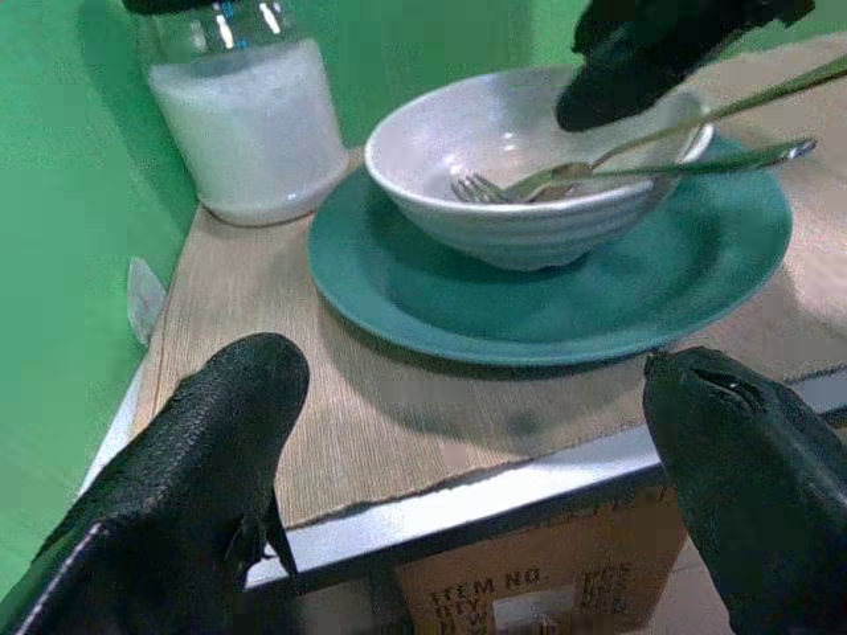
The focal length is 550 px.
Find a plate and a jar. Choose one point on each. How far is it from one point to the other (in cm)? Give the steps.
Plate: pixel (704, 252), depth ≈ 25.5 cm
Jar: pixel (236, 76), depth ≈ 30.0 cm
Gap in the image plane ≈ 25.8 cm
Depth gap = 30.0 - 25.5 = 4.5 cm
Distance = √(gap in the image plane² + depth gap²) = √(25.8² + 4.5²) = 26.2 cm
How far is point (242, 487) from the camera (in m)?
0.075
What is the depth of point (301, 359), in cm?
10.0
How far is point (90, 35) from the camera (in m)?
0.294
